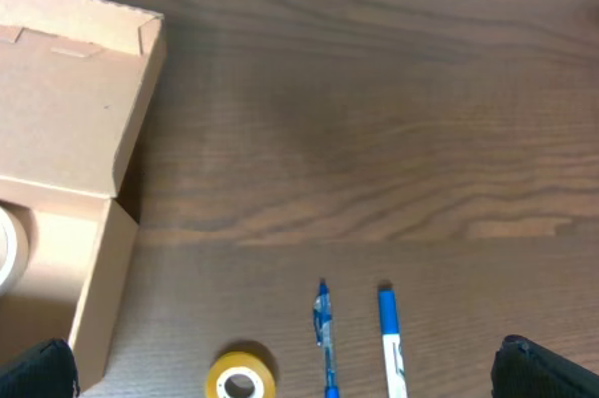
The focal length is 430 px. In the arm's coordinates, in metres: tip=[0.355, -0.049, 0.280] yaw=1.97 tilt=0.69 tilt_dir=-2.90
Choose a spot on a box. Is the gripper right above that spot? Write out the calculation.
Box: at (11, 65)
Going straight down, the gripper lands at: (237, 334)
Gap right in the image ≈ -0.178 m
Gap up in the image ≈ 0.195 m
Image right, in the arm's axes = (cos(yaw), sin(yaw)) = (cos(1.97), sin(1.97)) = (-0.389, 0.921)
Image up, in the arm's axes = (-sin(yaw), cos(yaw)) = (-0.921, -0.389)
Move = gap right * image right + gap up * image up = -0.178 * (-0.389, 0.921) + 0.195 * (-0.921, -0.389) = (-0.110, -0.240) m
New position = tip + move = (0.355, -0.049) + (-0.110, -0.240) = (0.245, -0.289) m
Distance to move = sqrt((-0.110)^2 + (-0.240)^2) = 0.264 m
Lined up (within 0.02 m)? 0.264 >= 0.02, so no
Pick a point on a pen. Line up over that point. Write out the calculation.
Pen: at (324, 297)
Going straight down, the gripper lands at: (237, 334)
Gap right in the image ≈ 0.077 m
Gap up in the image ≈ 0.033 m
Image right, in the arm's axes = (cos(yaw), sin(yaw)) = (cos(1.97), sin(1.97)) = (-0.389, 0.921)
Image up, in the arm's axes = (-sin(yaw), cos(yaw)) = (-0.921, -0.389)
Move = gap right * image right + gap up * image up = 0.077 * (-0.389, 0.921) + 0.033 * (-0.921, -0.389) = (-0.060, 0.058) m
New position = tip + move = (0.355, -0.049) + (-0.060, 0.058) = (0.295, 0.009) m
Distance to move = sqrt((-0.060)^2 + 0.058^2) = 0.083 m
Lined up before moving (within 0.02 m)? 0.083 >= 0.02, so no
